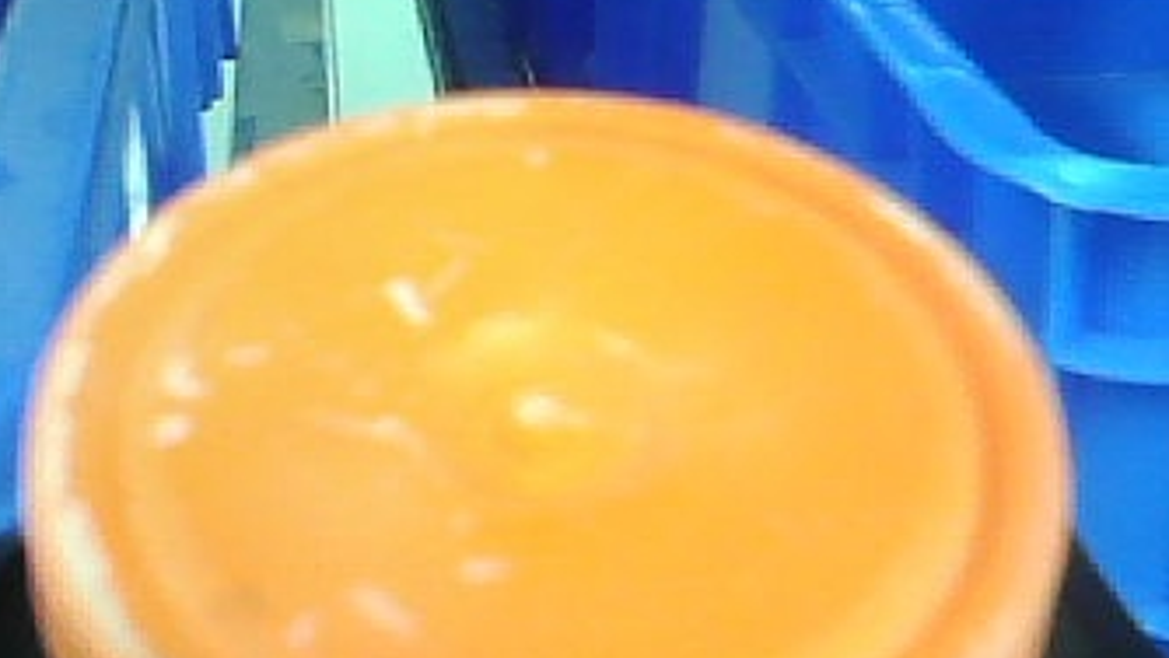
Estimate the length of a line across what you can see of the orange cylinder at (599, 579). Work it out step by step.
Real span ~ 4.6 cm
Opposite edges: (33, 579), (1062, 579)
Span in the image = 1062 - 33 = 1029 px
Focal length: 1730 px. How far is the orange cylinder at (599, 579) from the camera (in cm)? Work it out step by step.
Distance from the camera = focal length * real span / span in the image = 1730 * 4.6 / 1029 = 7.7 cm
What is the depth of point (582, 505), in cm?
7.8
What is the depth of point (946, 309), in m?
0.088
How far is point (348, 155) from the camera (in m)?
0.096
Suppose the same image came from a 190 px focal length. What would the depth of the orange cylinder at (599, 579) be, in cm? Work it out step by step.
Distance from the camera = focal length * real span / span in the image = 190 * 4.6 / 1029 = 0.8 cm
